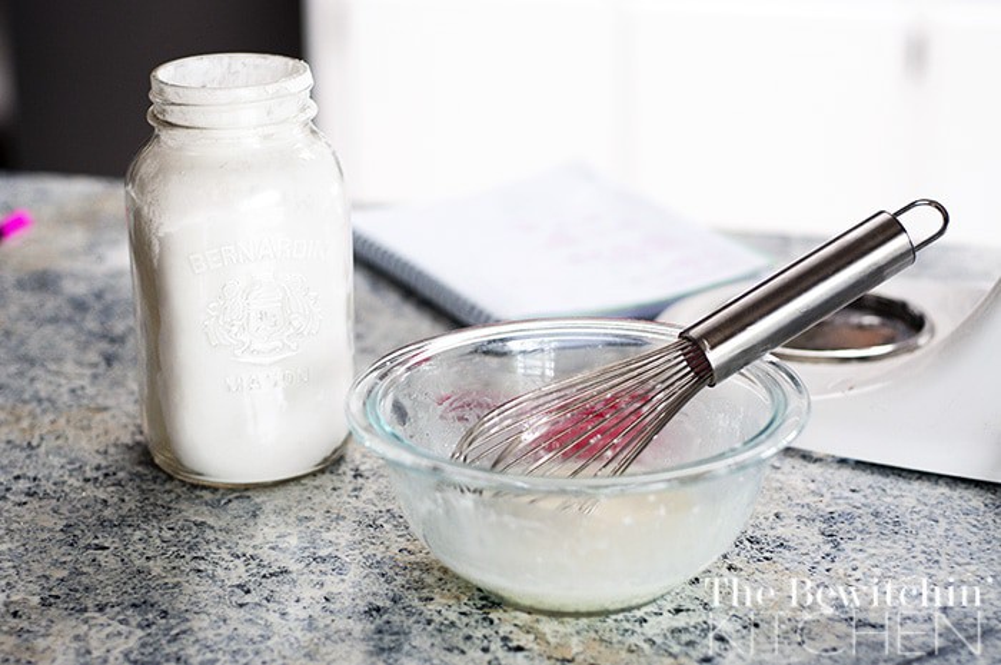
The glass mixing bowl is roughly 145 millimeters across.
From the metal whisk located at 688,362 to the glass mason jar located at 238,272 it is 180 millimeters.
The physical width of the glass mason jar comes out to 85 millimeters.
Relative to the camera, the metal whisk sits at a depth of 798 millimeters.
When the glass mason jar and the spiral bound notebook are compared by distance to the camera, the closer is the glass mason jar.
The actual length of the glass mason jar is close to 169 millimeters.
